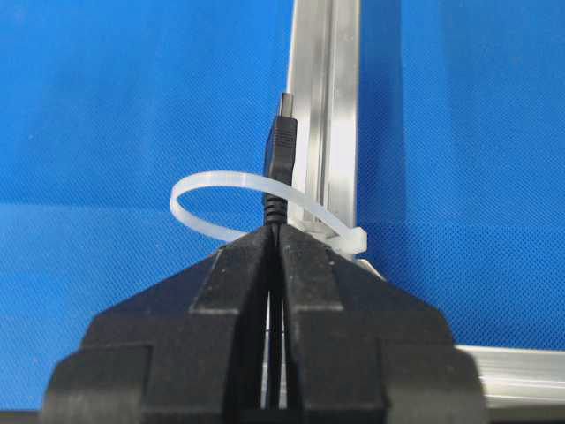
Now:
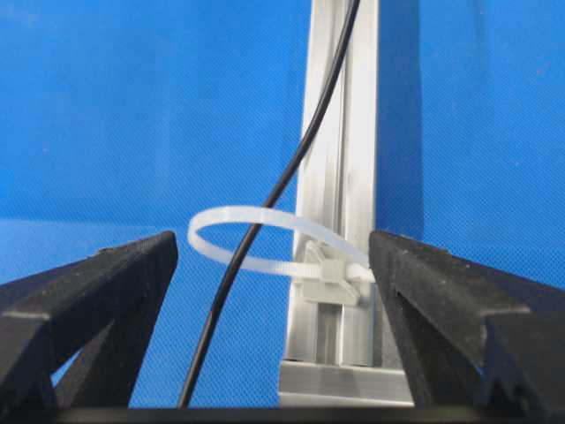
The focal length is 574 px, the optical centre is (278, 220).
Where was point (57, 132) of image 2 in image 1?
[44, 120]
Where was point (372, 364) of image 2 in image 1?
hidden
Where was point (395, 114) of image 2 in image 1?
[376, 101]
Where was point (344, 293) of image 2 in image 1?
hidden
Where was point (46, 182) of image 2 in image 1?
[32, 167]
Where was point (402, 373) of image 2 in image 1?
hidden
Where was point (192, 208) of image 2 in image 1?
hidden
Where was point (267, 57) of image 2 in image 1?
[251, 48]
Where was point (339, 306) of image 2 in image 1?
hidden
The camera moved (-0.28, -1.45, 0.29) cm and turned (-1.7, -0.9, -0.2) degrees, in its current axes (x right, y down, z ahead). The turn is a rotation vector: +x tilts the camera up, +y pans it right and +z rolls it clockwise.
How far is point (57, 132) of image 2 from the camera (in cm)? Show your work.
Same point in image 1: (44, 120)
Lens distortion: small
Without the rotation = (44, 120) rotated by (1.7, 0.9, 0.2) degrees = (54, 102)
Parallax in y = 102 - 132 = -30 px
Pixels from centre = 102 - 220 = -118 px
Depth = (focal length · move down - pixels from centre · move ahead) / parallax = (574 · (-1.45) - (-118) · 0.29) / (-30) = (-832.3 - (-34.22)) / (-30) = -798.08 / (-30) = 26.6 cm
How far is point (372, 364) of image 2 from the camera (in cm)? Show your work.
Same point in image 1: hidden, so can't triangulate
Depth by eye ≈ 18.8 cm
